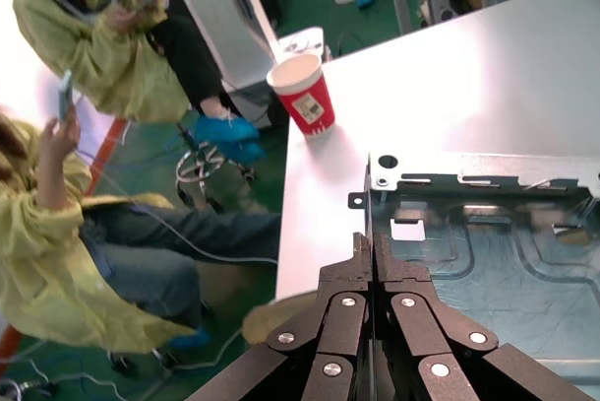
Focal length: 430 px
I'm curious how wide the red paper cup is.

Around 2.7 inches.

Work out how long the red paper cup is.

Around 4.7 inches.

